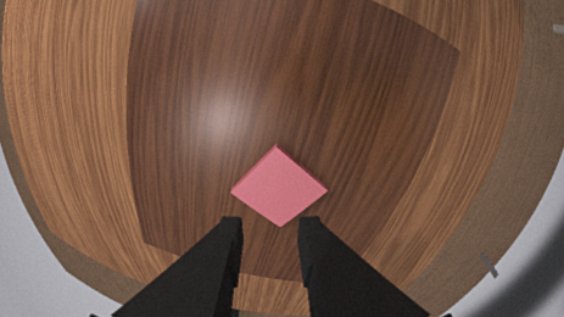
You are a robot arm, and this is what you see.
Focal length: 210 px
Along the gripper's own axes, the spot at (x=294, y=109) is offset from the fingertips by 20 mm to the right, 26 mm up and 114 mm forward.
The tile is located 120 mm from the end effector's fingertips.
The spot at (x=481, y=143) is located 287 mm from the end effector's fingertips.
The lateral correction needed for the spot at (x=334, y=172) is to the right.
Counting only the direction the gripper points, the spot at (x=334, y=172) is ahead of the jaw tips by 115 mm.
